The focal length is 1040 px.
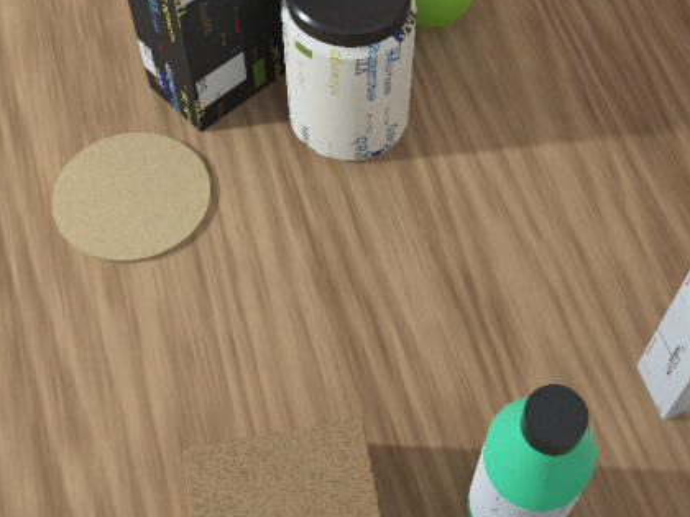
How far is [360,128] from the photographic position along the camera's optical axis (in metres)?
0.677

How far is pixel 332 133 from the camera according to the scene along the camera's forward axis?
0.683 metres

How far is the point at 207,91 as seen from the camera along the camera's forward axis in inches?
27.46

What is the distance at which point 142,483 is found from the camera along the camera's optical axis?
0.602 meters

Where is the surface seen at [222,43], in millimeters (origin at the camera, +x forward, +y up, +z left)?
(674, 139, 78)

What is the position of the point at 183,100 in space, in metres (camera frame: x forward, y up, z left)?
(0.712, 0.107, 0.108)

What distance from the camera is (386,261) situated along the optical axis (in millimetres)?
673

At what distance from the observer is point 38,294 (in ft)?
2.174

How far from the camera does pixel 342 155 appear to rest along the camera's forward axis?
0.702m

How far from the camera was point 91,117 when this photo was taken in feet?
2.401

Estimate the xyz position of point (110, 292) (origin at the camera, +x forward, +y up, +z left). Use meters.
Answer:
(0.663, -0.021, 0.144)

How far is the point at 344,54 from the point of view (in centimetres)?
61.7
